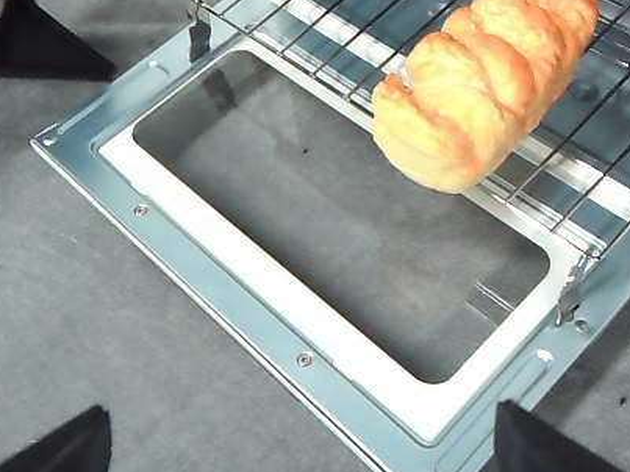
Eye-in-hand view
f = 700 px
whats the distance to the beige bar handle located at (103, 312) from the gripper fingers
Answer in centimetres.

Beige bar handle not found.

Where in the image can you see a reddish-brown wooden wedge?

Reddish-brown wooden wedge not visible.

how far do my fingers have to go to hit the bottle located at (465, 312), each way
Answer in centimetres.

No bottle in this image.

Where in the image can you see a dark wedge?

(41, 33)

